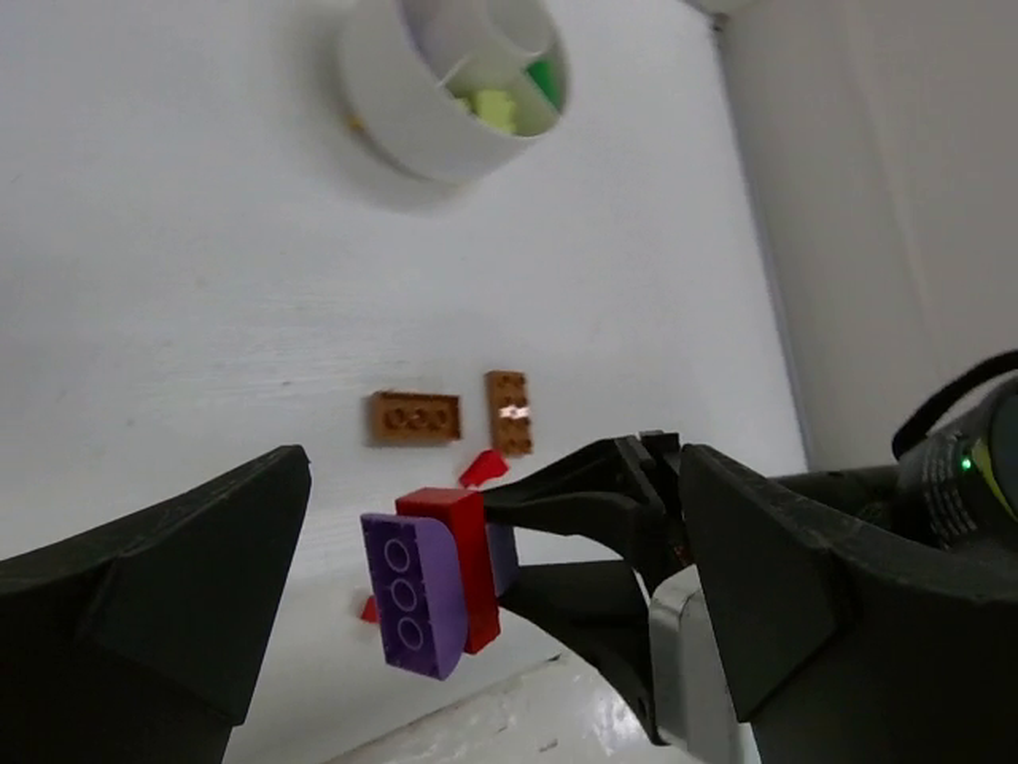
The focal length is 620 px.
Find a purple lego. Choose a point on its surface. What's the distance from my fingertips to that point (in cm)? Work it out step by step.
Where the fingertips would meet: at (489, 459), depth ≈ 14.9 cm
Purple lego: at (411, 549), depth ≈ 23.0 cm
Ahead = object depth − fingertip depth = 23.0 − 14.9 = 8.1 cm
Right of the fingertips ≈ -3.2 cm
Down from the fingertips ≈ 4.3 cm
Straight-line distance = √(ahead² + right² + down²) = √(8.1² + (-3.2)² + 4.3²) = 9.7 cm
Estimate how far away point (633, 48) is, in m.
0.69
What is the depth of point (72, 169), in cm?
31.7
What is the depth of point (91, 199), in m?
0.32
